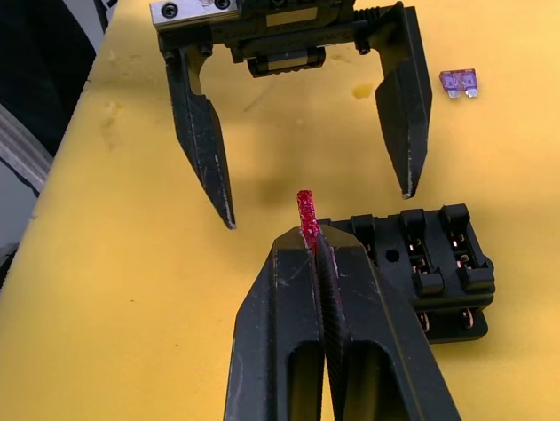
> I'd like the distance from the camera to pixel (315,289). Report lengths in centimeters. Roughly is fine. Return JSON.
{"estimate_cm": 7}
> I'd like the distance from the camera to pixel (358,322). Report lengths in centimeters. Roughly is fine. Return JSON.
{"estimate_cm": 6}
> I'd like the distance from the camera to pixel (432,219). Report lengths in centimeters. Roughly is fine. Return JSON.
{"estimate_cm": 13}
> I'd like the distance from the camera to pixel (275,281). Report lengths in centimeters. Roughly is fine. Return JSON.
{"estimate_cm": 7}
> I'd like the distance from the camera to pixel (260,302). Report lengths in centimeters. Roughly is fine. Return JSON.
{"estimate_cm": 7}
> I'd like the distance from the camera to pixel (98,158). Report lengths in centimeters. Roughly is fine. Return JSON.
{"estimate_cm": 21}
